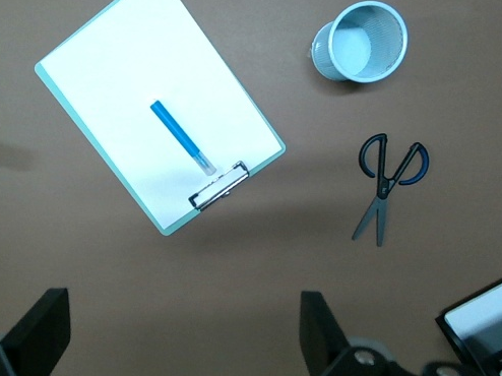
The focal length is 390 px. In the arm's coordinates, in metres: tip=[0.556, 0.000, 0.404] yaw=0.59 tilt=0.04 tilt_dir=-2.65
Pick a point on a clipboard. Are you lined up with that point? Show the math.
Clipboard: pixel (141, 54)
Going straight down, the gripper lands at: (216, 168)
Gap right in the image ≈ -0.101 m
Gap up in the image ≈ 0.162 m
Image right, in the arm's axes = (cos(yaw), sin(yaw)) = (cos(0.59), sin(0.59)) = (0.831, 0.556)
Image up, in the arm's axes = (-sin(yaw), cos(yaw)) = (-0.556, 0.831)
Move = gap right × image right + gap up × image up = -0.101 × (0.831, 0.556) + 0.162 × (-0.556, 0.831) = (-0.174, 0.078) m
Target = tip + move = (0.556, 0.000) + (-0.174, 0.078) = (0.382, 0.078) m
Distance to move = √((-0.174)² + 0.078²) = 0.191 m
Lined up (within 0.02 m)? 0.191 ≥ 0.02, so no
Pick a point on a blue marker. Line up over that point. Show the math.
Blue marker: pixel (159, 110)
Going straight down, the gripper lands at: (216, 168)
Gap right in the image ≈ -0.078 m
Gap up in the image ≈ 0.085 m
Image right, in the arm's axes = (cos(yaw), sin(yaw)) = (cos(0.59), sin(0.59)) = (0.831, 0.556)
Image up, in the arm's axes = (-sin(yaw), cos(yaw)) = (-0.556, 0.831)
Move = gap right × image right + gap up × image up = -0.078 × (0.831, 0.556) + 0.085 × (-0.556, 0.831) = (-0.112, 0.027) m
Target = tip + move = (0.556, 0.000) + (-0.112, 0.027) = (0.444, 0.027) m
Distance to move = √((-0.112)² + 0.027²) = 0.115 m
Lined up to begin with (within 0.02 m)? 0.115 ≥ 0.02, so no
